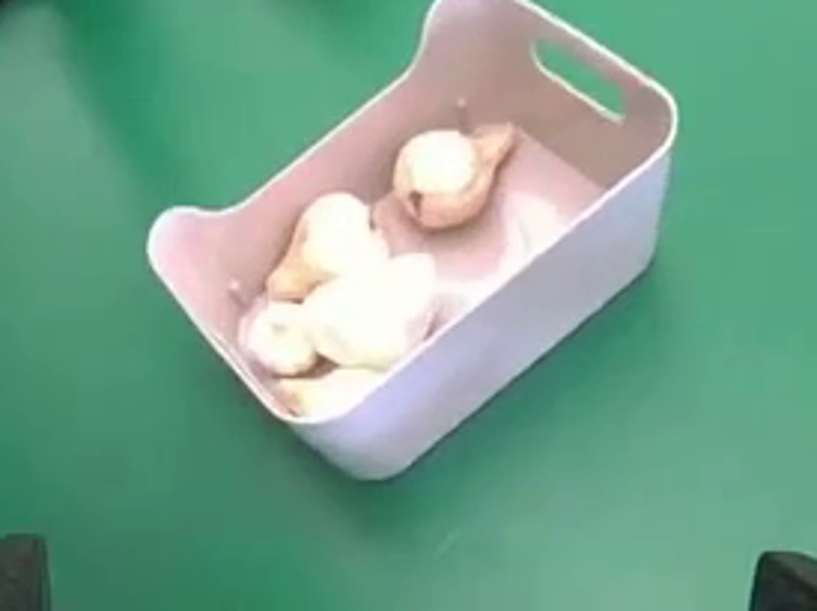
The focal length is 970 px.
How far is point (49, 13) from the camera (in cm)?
66.0
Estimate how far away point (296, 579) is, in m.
0.418
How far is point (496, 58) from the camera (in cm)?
44.7
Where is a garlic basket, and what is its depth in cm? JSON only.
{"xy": [550, 254], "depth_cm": 35.9}
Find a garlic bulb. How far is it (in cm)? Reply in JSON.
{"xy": [451, 159], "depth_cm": 43.7}
